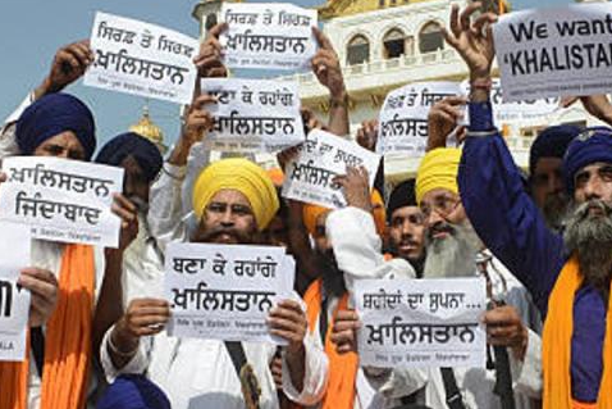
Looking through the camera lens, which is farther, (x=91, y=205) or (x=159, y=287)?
(x=159, y=287)

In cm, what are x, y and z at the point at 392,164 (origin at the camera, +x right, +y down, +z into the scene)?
(269, -123, 3451)

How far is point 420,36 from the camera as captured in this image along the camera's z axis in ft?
149

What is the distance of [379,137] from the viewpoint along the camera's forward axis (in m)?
6.44

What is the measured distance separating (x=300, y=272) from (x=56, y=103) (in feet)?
4.78

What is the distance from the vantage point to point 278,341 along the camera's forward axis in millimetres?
4279

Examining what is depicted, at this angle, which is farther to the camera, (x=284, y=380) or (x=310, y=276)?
(x=310, y=276)

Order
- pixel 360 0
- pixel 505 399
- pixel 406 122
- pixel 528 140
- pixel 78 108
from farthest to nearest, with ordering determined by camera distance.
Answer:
pixel 360 0 → pixel 528 140 → pixel 406 122 → pixel 78 108 → pixel 505 399

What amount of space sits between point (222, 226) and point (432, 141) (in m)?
1.29

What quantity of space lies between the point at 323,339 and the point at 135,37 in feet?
5.68

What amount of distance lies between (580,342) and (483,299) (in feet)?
1.31

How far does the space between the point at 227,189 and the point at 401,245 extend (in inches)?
34.9

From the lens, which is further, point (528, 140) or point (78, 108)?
point (528, 140)

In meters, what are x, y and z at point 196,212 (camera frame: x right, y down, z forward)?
(-0.52, 0.04, 5.34)

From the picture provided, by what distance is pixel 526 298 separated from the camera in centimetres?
448

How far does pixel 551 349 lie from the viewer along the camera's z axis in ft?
12.0

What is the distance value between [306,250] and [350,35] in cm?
4219

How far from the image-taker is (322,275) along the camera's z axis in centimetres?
524

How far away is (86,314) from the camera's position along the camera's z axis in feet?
14.4

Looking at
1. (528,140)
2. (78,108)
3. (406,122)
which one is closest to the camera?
(78,108)

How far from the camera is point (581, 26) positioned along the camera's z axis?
4076 millimetres

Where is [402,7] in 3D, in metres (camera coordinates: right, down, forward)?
(4.04, -8.21, 46.62)

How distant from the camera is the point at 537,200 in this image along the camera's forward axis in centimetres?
487
